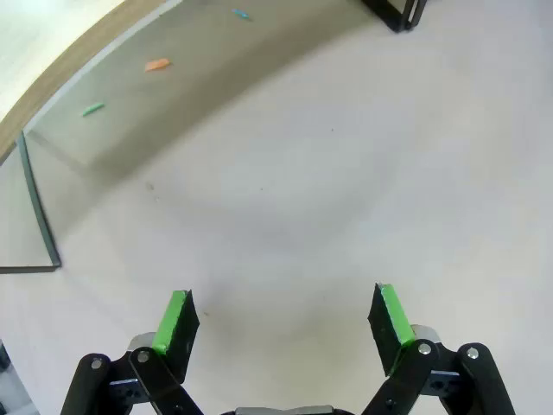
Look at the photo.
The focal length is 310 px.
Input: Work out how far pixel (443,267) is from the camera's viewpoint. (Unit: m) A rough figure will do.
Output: About 0.22 meters.
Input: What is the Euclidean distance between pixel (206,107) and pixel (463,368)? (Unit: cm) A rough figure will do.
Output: Just about 26 centimeters.
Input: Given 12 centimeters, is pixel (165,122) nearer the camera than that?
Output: No.
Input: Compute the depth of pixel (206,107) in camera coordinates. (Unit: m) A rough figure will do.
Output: About 0.26 meters from the camera.
